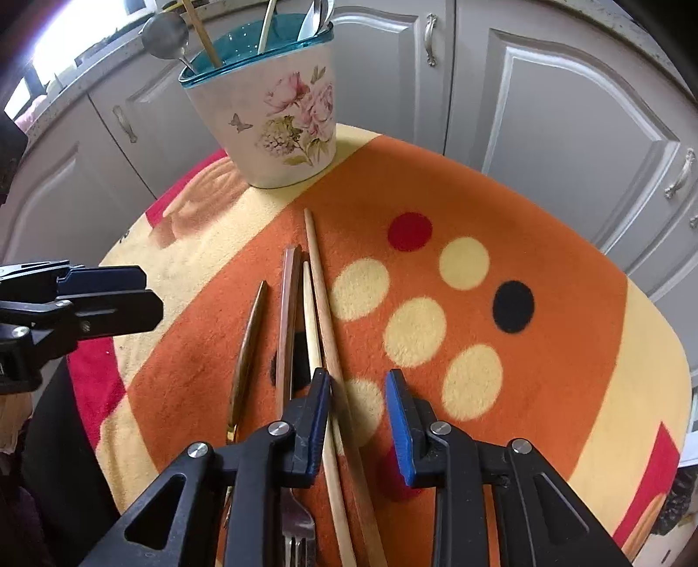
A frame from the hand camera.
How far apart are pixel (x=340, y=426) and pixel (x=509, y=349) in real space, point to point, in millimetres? About 98mm, straight-line.
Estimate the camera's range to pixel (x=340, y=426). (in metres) About 0.120m.
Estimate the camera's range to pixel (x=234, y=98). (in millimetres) It's 117mm away.
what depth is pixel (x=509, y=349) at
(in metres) 0.127m, roughly.
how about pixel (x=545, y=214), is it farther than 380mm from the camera No.
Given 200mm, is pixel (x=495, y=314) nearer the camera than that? Yes.
